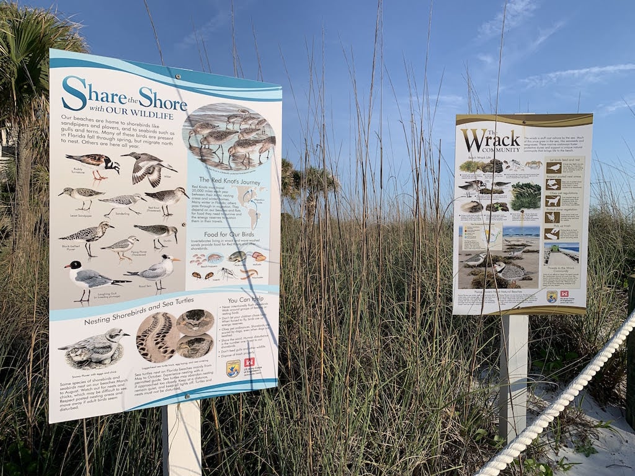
What's the grasp width for the white wooden post at x=513, y=375 in metres?
=> 0.10 m
